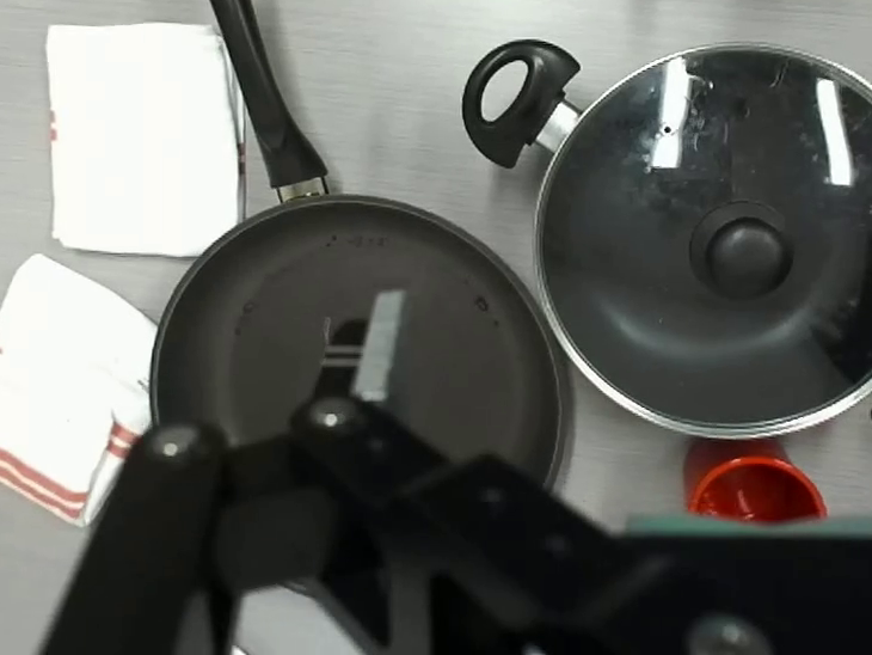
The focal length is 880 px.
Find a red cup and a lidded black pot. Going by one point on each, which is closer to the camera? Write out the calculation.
Red cup: at (756, 488), depth ≈ 63.5 cm
Lidded black pot: at (738, 153), depth ≈ 56.5 cm
Comparison: 56.5 < 63.5
Answer: lidded black pot
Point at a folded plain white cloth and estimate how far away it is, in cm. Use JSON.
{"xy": [142, 141], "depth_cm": 69.1}
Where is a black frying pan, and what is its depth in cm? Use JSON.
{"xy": [476, 319], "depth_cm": 67.7}
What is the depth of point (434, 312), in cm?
68.0
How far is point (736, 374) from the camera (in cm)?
59.8
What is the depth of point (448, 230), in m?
0.619
